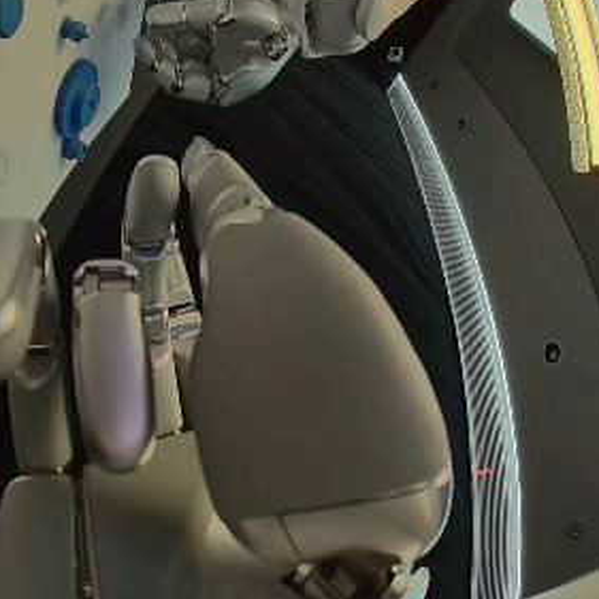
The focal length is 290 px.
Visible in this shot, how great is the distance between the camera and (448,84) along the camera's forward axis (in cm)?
180.6

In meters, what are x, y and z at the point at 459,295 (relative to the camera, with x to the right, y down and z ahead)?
(0.889, -0.001, 1.523)

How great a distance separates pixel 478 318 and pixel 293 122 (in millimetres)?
1208

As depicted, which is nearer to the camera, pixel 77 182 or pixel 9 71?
pixel 9 71

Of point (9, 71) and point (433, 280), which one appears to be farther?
point (433, 280)

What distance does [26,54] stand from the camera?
0.316 feet

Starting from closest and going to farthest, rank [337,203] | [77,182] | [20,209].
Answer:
[20,209] → [77,182] → [337,203]

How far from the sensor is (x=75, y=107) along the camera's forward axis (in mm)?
171

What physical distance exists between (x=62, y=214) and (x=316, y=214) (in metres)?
0.85

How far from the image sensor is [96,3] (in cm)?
14.4

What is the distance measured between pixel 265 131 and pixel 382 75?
1.84m

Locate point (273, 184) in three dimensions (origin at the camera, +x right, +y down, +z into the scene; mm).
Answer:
(-80, -309, 943)

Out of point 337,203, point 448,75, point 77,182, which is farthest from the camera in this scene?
point 448,75

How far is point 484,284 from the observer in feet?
4.70

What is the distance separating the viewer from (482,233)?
148.9 cm

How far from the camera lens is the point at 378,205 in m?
1.35

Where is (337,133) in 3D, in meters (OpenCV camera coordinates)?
(0.216, -0.660, 1.379)

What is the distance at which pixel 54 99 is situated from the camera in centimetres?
15.0

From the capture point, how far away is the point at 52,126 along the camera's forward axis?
0.16 meters

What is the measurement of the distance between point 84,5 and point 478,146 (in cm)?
200.6

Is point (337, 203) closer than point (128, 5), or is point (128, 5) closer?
point (128, 5)

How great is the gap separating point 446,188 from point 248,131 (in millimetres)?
1385

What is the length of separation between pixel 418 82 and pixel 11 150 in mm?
2679
